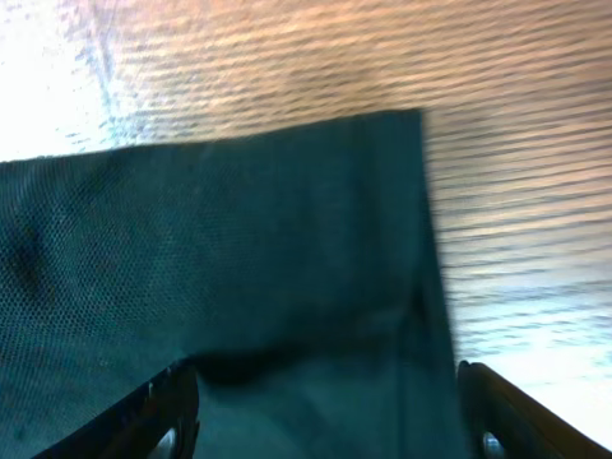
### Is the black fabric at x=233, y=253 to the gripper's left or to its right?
Left.

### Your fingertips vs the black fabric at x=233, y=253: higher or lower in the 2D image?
Lower.

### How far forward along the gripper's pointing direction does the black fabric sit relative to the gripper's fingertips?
1.0 inches.

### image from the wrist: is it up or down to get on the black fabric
Up.

